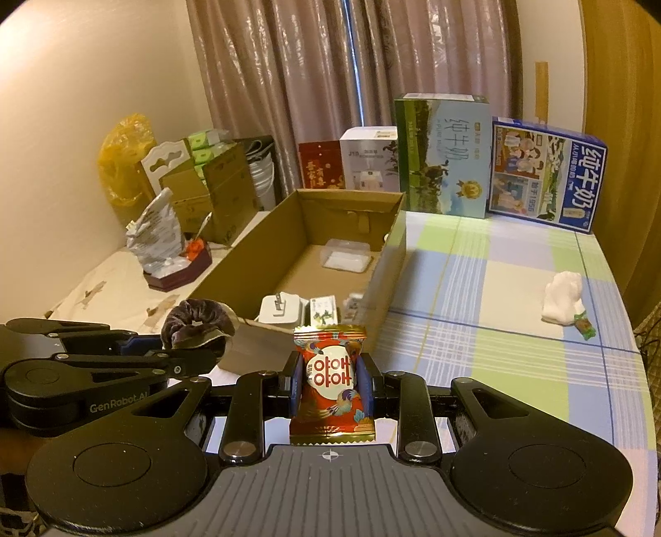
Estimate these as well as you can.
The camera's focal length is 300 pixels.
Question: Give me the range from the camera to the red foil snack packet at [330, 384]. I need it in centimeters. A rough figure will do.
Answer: about 13 cm

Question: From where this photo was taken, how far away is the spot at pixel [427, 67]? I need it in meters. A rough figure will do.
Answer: about 1.16 m

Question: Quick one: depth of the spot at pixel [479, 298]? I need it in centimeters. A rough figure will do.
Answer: about 47 cm

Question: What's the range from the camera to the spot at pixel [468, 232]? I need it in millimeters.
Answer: about 617 mm

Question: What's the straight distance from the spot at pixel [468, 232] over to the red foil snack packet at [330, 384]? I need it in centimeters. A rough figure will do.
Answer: about 59 cm

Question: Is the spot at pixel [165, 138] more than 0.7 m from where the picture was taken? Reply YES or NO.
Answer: YES

